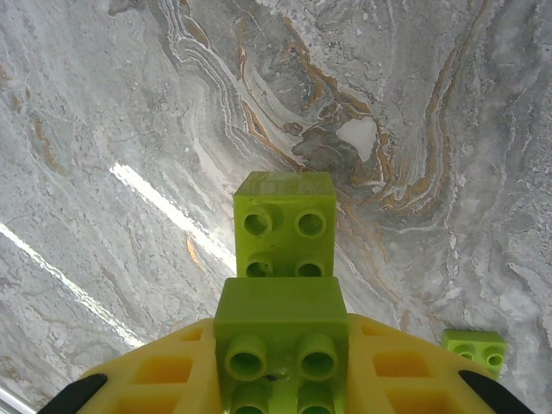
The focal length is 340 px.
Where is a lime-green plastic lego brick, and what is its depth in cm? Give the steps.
Pixel: (280, 328)
Opposite edges: (216, 345), (348, 345)
Size in the image = 348 - 216 = 132 px
Actual size ~ 3.0 cm
Distance = focal length * actual size / size in the image = 340 * 3.0 / 132 = 7.7 cm
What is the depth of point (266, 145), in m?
0.174
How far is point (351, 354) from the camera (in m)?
0.070
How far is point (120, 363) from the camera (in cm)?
6.8
